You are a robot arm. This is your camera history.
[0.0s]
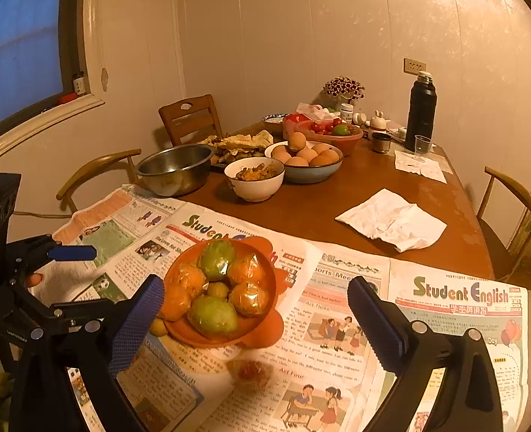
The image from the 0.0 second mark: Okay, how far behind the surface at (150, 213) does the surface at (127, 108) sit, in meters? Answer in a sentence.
Along the optical axis, the surface at (127, 108) is offset behind the surface at (150, 213) by 0.551 meters.
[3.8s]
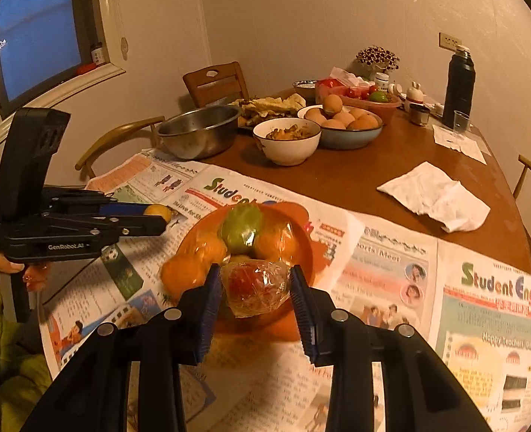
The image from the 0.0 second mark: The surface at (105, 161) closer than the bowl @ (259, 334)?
no
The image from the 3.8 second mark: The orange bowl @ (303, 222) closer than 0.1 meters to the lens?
no
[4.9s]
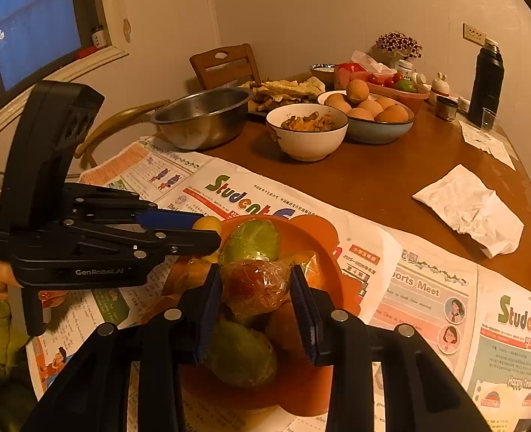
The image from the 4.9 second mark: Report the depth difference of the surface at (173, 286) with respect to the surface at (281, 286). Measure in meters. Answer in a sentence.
Behind the surface at (281, 286), at a greater camera distance, sits the surface at (173, 286), by 0.050 meters.
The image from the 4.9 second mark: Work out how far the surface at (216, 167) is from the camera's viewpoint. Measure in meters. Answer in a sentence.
Relative to the camera, the surface at (216, 167) sits at a depth of 0.303 meters.
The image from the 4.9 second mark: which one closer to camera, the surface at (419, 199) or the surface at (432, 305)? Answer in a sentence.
Of the surface at (419, 199) and the surface at (432, 305), the one in front from the camera's view is the surface at (432, 305).
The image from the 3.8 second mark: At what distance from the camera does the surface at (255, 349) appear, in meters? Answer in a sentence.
In camera coordinates, the surface at (255, 349) has a depth of 0.164 meters.
